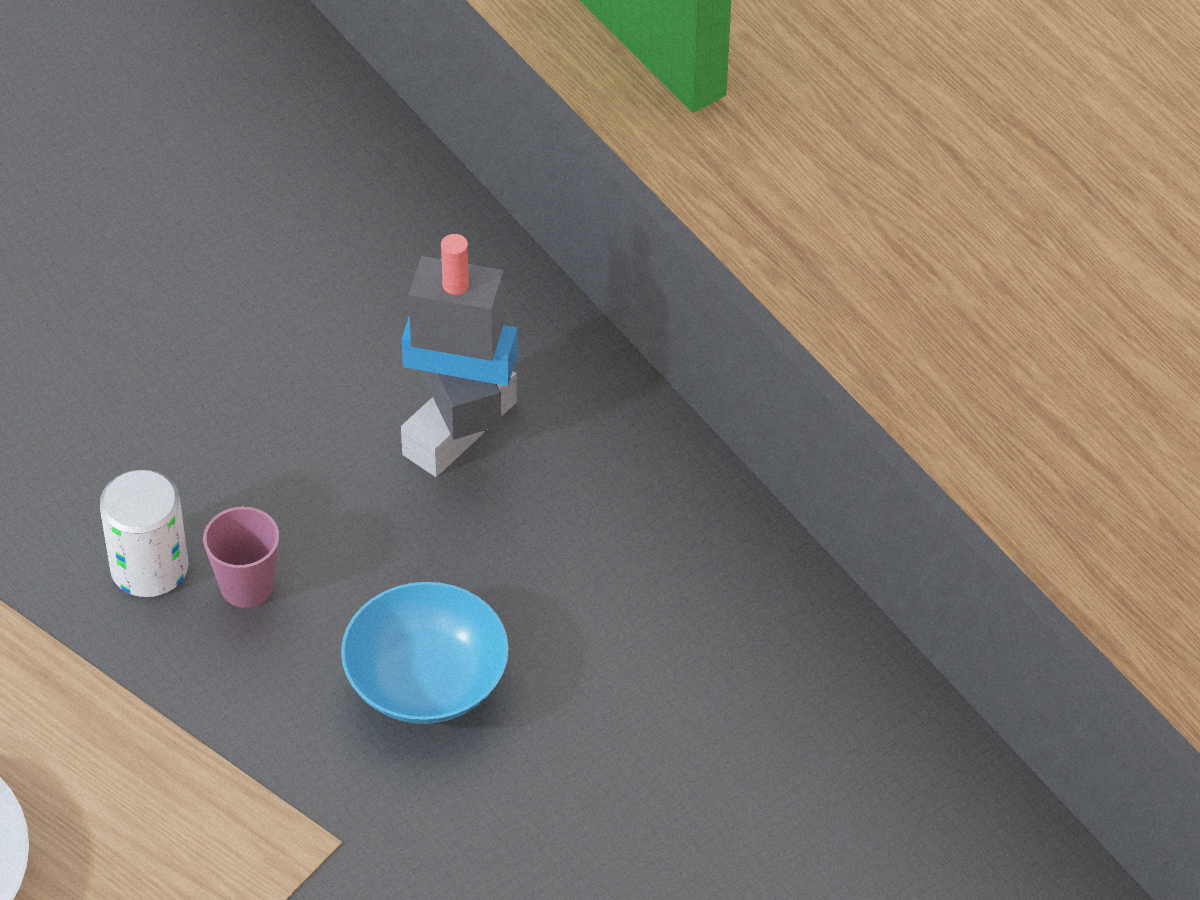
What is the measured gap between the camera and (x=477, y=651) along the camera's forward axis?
134.62 inches

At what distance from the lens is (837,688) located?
3413mm

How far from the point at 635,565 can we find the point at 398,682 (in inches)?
10.28

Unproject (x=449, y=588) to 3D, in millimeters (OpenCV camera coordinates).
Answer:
(-140, 129, 3422)

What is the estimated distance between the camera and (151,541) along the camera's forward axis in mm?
3399

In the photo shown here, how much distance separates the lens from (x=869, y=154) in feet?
16.349

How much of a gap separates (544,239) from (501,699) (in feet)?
1.813

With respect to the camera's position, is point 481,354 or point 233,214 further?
point 233,214

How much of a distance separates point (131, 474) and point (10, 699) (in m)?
0.236

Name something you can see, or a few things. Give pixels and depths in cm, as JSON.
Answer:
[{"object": "can", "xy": [144, 533], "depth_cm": 338.7}, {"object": "block", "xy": [457, 314], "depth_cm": 342.7}]

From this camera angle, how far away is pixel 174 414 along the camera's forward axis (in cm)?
360.6

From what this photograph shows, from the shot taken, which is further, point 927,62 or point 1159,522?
point 927,62

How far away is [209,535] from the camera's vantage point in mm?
3427

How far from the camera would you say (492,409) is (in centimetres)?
351.8

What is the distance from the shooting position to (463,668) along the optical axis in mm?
3418

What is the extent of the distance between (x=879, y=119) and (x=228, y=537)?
1810 millimetres

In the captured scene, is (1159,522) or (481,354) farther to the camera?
(1159,522)

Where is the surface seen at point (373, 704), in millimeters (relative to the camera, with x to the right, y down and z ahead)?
(-206, 232, 3340)
